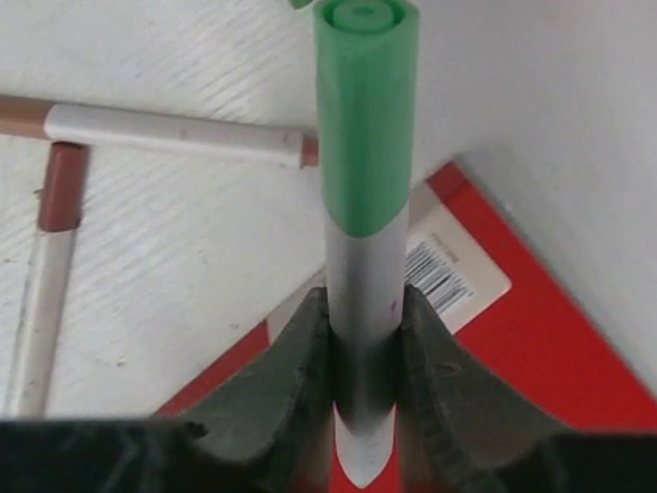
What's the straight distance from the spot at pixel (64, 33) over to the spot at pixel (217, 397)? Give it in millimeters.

I get 184 mm.

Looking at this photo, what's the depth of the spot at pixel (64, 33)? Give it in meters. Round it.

Approximately 0.23 m.

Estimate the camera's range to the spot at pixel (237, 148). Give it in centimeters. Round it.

It's roughly 24 cm from the lens.

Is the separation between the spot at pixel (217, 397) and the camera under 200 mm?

yes

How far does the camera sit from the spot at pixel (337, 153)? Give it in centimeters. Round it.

I'd estimate 8 cm.

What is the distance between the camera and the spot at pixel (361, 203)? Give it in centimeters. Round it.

I'd say 9 cm.

